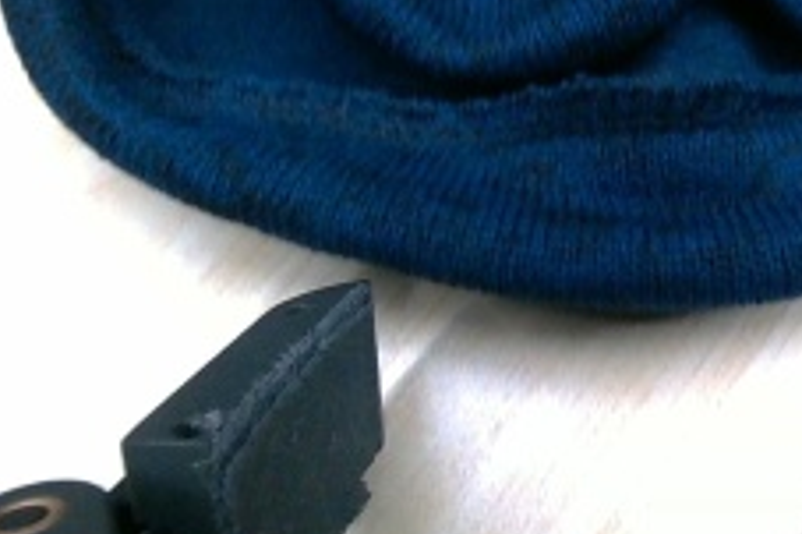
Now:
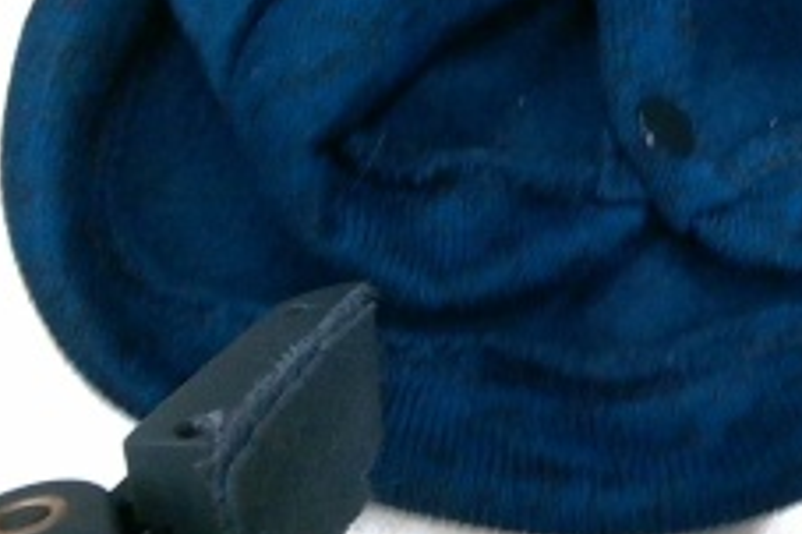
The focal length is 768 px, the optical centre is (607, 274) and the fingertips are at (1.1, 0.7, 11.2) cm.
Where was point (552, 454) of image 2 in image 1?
[595, 206]
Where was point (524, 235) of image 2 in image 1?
out of view
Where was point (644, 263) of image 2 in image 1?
[704, 31]
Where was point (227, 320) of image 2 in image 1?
[230, 95]
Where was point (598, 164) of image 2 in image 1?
out of view
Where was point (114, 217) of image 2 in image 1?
[121, 8]
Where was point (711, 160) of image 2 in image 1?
out of view
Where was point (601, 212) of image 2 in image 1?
out of view
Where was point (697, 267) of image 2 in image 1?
[765, 41]
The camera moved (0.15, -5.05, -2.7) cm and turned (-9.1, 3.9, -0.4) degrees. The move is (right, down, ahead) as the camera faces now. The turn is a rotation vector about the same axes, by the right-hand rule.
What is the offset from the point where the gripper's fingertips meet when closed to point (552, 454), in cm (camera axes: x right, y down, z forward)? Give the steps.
Match in image 1: (595, 206)
Lens distortion: small
With the camera's turn undone = (595, 206) rotated by (9.1, -3.9, 0.4) degrees = (542, 79)
Shift in y = 79 - 454 = -375 px
Pixels from centre = 79 - 274 = -195 px
Depth = (focal length * move down - pixels from centre * move ahead) / shift = (768 * (-5.05) - (-195) * (-2.7)) / (-375) = (-3878.4 - 526.5) / (-375) = -4404.9 / (-375) = 11.7 cm
Right of the camera = (x - centre x) * depth / focal length = (552 - 607) * 11.7 / 768 = -0.8 cm
Down from the camera = (y - centre y) * depth / focal length = (454 - 274) * 11.7 / 768 = 2.7 cm
Offset = (right, down, depth) - fingertips = (-0.8, 2.7, 11.7) - (1.1, 0.7, 11.2) = (-1.9, 2.0, 0.5) cm
Would closing now pinch that exact spot? no
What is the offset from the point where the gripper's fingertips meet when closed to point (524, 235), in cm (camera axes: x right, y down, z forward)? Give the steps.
Match in image 1: out of view, so can't triangulate
Estimated depth: about 12.6 cm
Right of the camera = (x - centre x) * depth / focal length = (524 - 607) * 12.6 / 768 = -1.4 cm
Down from the camera = (y - centre y) * depth / focal length = (235 - 274) * 12.6 / 768 = -0.6 cm
Offset = (right, down, depth) - fingertips = (-1.4, -0.6, 12.6) - (1.1, 0.7, 11.2) = (-2.5, -1.3, 1.4) cm
Would closing now pinch that exact spot? no
